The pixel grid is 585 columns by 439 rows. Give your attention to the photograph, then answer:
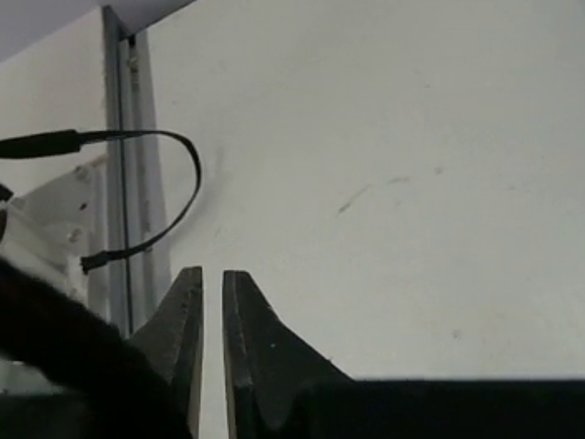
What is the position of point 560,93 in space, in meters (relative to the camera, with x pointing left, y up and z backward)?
(-0.140, 0.067, -0.354)

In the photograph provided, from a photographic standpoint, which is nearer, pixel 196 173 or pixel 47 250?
pixel 47 250

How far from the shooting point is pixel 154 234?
1.382ft

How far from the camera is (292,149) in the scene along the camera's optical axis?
410 millimetres

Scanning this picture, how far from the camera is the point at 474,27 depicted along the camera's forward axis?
0.400 meters

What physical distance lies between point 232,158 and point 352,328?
14.9cm

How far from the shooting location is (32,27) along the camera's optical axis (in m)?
0.581

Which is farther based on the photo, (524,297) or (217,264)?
(217,264)

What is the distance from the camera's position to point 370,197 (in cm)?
36.9

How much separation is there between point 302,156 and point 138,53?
0.218 m

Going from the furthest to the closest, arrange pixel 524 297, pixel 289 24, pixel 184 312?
pixel 289 24, pixel 524 297, pixel 184 312

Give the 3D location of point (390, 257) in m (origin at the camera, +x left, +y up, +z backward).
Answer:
(-0.050, -0.019, -0.346)

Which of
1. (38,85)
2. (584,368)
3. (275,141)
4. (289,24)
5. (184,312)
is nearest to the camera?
(184,312)

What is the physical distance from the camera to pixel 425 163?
366mm

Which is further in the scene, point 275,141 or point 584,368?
point 275,141

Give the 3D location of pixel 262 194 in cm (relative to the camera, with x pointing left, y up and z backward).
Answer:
(1.9, 1.6, -40.2)

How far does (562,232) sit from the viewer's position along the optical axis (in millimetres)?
317

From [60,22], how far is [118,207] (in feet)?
0.825

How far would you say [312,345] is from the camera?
3.90 inches

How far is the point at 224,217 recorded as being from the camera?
404 millimetres

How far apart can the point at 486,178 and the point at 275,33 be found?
0.203 metres

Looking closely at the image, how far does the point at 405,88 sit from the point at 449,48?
0.036m

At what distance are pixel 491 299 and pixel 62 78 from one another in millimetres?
405
